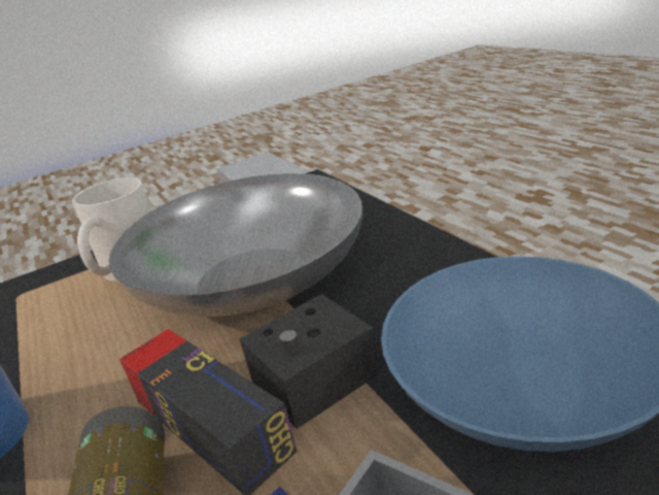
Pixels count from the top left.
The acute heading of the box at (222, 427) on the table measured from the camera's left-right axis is 44 degrees.
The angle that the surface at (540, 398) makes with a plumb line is 90 degrees.
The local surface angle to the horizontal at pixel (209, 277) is 1 degree.
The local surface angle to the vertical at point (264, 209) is 49 degrees.
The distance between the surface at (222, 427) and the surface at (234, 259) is 29.4 centimetres.
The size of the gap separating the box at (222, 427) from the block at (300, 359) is 1.3 centimetres.
